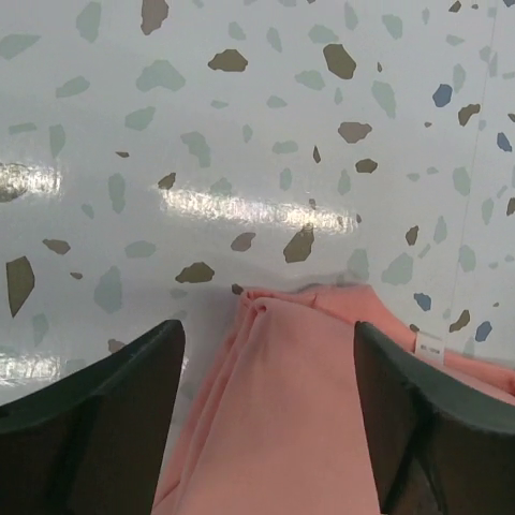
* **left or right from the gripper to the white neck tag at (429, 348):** right
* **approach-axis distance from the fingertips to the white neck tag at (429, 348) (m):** 0.056
